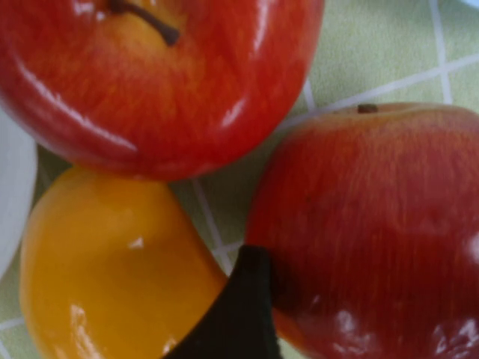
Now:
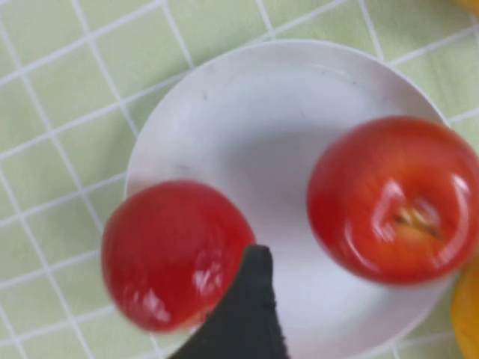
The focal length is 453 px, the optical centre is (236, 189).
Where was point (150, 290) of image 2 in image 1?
out of view
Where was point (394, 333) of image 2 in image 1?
out of view
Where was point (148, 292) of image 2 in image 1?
out of view
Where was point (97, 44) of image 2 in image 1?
out of view
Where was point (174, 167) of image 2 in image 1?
out of view
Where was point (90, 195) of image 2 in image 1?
out of view
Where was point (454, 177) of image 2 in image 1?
out of view
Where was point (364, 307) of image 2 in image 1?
out of view
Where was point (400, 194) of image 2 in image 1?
out of view
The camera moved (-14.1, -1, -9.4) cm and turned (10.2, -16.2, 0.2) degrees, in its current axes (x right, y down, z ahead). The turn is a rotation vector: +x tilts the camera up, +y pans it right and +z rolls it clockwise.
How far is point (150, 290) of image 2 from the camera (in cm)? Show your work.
Match in image 1: out of view, so can't triangulate
Depth by eye ≈ 20.7 cm
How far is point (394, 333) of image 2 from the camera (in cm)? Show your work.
Match in image 1: out of view, so can't triangulate
Depth by eye ≈ 25.3 cm
